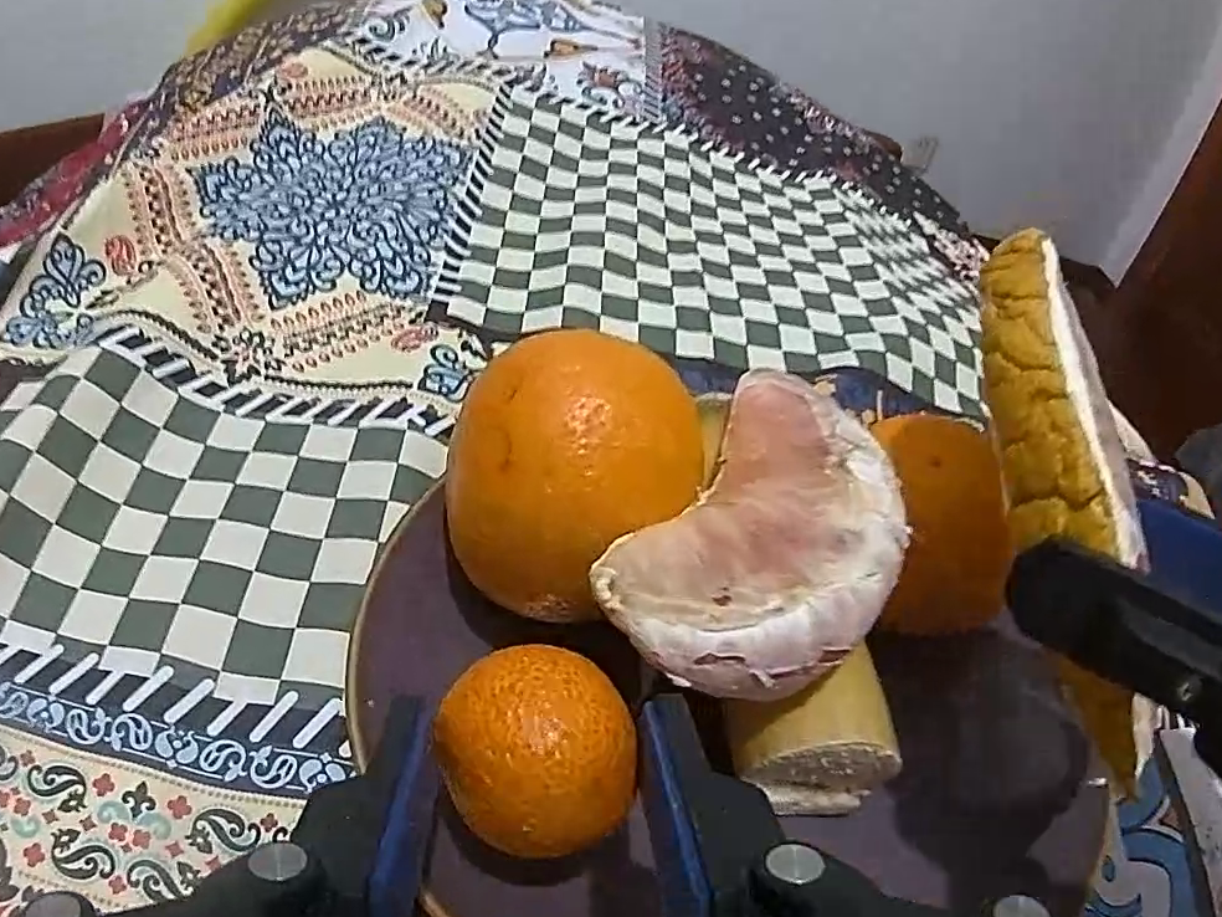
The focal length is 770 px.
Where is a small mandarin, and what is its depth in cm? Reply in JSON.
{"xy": [538, 751], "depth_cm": 11.0}
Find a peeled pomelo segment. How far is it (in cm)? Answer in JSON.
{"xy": [761, 570], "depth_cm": 13.0}
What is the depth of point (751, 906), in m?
0.073
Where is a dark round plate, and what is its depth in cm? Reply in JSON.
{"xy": [979, 782], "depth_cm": 16.2}
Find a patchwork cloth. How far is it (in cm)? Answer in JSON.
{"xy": [246, 421], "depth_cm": 21.8}
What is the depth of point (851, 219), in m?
0.367
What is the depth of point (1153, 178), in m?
1.452
